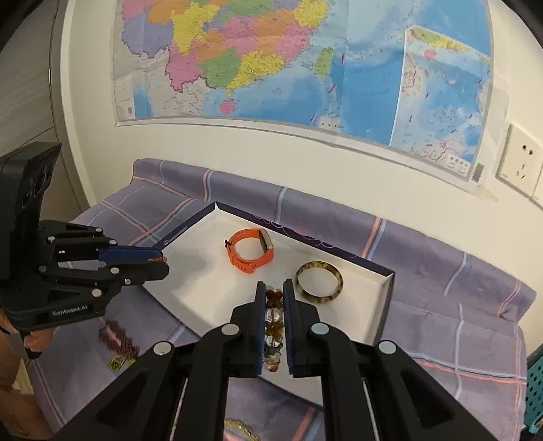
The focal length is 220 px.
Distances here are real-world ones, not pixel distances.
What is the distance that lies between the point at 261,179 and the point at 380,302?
286 mm

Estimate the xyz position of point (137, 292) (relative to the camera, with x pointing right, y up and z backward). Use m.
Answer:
(-0.180, -0.093, -0.242)

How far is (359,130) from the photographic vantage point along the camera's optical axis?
0.271 m

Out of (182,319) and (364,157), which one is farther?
(364,157)

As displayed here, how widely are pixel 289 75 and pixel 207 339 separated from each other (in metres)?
0.332

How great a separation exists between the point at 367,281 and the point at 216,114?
1.249 ft

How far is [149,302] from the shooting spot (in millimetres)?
233

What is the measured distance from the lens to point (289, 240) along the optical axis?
1.013ft

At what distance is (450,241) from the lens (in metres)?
0.265

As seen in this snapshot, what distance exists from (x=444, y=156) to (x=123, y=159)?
893 millimetres

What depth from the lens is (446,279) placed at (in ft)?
0.883

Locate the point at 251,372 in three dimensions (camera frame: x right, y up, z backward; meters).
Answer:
(-0.007, -0.053, -0.063)

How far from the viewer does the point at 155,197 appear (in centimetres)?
42.3

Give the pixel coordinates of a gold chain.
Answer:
[246,430]

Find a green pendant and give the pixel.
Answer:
[115,363]

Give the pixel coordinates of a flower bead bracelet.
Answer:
(274, 330)

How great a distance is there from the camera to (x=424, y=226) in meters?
0.284

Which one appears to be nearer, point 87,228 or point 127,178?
point 87,228

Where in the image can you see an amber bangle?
(319, 282)

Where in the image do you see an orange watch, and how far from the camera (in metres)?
(251, 251), 0.307 metres

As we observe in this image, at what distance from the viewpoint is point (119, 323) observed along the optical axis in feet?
0.660
